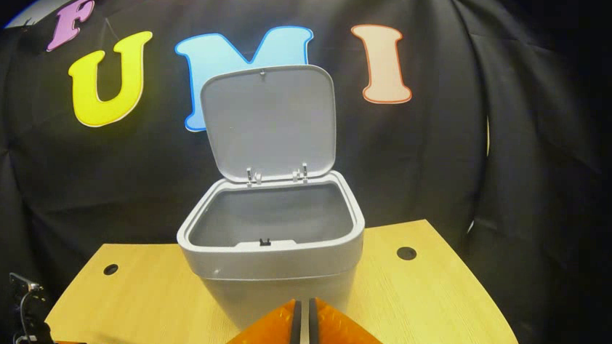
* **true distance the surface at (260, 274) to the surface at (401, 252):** 44.6 cm
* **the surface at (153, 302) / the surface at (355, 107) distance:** 72.0 cm
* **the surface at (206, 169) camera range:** 53.9 cm
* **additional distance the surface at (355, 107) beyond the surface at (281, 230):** 17.4 cm
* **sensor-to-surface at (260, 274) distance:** 19.8 cm
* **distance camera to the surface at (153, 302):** 34.8 cm
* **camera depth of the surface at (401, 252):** 51.8 cm
